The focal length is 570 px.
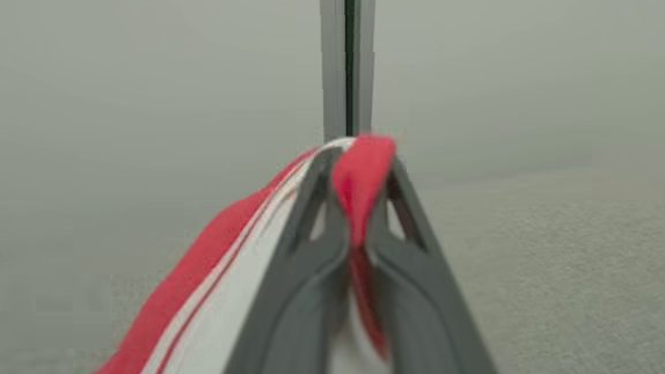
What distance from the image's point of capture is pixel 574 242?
1.254 feet

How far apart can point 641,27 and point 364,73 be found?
424 mm

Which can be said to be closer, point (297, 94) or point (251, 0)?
point (251, 0)

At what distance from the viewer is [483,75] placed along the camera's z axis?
0.767 metres

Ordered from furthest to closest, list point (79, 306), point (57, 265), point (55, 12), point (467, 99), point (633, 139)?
point (633, 139) > point (467, 99) > point (55, 12) > point (57, 265) > point (79, 306)

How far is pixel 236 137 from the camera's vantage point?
0.728 metres

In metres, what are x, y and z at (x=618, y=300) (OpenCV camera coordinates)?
(0.165, 0.066, 0.326)

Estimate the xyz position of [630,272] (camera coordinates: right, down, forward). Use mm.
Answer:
(186, 54, 350)

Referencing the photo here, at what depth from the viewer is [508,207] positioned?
0.434 meters

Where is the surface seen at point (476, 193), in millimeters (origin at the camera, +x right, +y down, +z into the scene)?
(116, 6, 455)

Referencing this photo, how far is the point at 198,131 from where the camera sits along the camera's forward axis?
71.2cm

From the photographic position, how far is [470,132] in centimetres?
80.8

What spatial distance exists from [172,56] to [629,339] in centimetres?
54.8

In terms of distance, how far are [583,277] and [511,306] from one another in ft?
0.188

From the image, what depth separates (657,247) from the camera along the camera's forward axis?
37.2 cm

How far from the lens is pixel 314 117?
743 millimetres

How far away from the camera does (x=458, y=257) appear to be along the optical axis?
0.373 metres

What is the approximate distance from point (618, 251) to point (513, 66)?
45.8cm

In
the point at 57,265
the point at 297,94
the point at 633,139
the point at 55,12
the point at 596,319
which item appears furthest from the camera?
the point at 633,139

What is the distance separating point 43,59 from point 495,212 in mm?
505

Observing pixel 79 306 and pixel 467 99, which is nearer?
pixel 79 306

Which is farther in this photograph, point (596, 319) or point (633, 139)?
point (633, 139)

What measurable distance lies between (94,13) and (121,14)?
27mm
